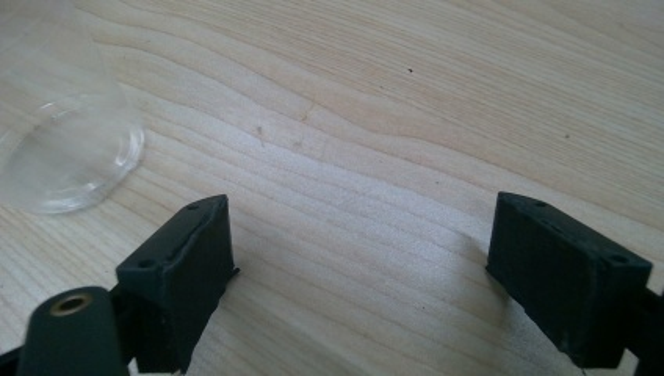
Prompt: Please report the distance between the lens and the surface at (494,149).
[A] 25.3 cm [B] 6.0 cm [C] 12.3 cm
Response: C

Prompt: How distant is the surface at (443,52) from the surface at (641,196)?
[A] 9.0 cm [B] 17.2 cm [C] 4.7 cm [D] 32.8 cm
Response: A

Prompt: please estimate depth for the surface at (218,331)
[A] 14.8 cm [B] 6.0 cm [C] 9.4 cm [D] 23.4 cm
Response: C

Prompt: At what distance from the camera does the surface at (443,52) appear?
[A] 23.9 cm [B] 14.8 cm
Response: B

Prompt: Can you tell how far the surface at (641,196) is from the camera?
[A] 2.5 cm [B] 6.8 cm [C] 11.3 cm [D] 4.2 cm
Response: C

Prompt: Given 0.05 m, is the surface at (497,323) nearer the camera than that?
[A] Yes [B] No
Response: B

